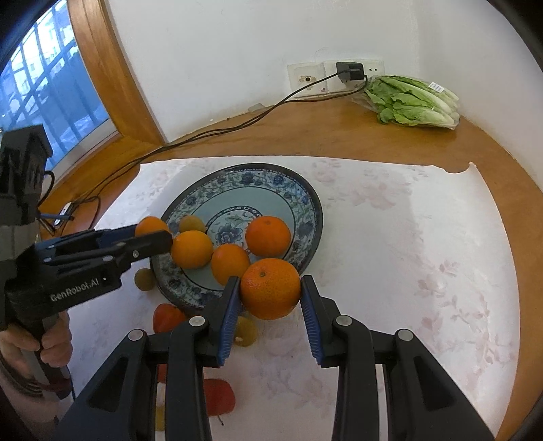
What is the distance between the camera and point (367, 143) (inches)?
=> about 10.8 in
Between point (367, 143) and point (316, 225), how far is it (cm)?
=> about 19.4 cm
